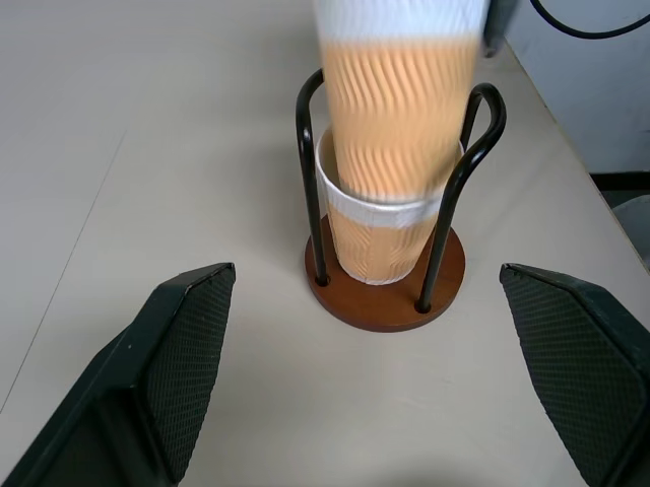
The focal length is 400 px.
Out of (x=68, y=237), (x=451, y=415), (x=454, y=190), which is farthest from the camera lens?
(x=68, y=237)

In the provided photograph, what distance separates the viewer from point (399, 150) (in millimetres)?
156

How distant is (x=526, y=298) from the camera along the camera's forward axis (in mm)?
93

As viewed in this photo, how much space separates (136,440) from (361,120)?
0.411 feet

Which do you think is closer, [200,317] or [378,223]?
[200,317]

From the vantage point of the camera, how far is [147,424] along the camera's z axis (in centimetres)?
6.2

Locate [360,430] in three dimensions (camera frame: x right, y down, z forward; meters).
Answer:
(0.019, 0.100, 0.214)

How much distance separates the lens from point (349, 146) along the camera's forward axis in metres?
0.164

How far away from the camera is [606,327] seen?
0.221 ft

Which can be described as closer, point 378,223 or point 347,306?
point 378,223

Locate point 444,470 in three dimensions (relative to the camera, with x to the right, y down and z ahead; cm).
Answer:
(6.1, 11.5, 20.2)

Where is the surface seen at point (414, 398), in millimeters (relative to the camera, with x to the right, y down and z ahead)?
(50, 86, 223)

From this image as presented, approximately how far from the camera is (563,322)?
78mm

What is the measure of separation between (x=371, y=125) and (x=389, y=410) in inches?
6.06

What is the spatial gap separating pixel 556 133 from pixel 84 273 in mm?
387

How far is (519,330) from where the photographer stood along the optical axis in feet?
0.314

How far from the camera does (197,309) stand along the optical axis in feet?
0.260

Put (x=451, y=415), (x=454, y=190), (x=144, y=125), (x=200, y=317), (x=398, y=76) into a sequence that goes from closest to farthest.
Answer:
1. (x=200, y=317)
2. (x=398, y=76)
3. (x=454, y=190)
4. (x=451, y=415)
5. (x=144, y=125)

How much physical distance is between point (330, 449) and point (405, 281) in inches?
4.20

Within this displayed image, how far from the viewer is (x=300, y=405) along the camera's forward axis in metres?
0.220

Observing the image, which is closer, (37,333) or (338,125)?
(338,125)

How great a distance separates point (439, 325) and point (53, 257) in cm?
27.3

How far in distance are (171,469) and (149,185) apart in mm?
295
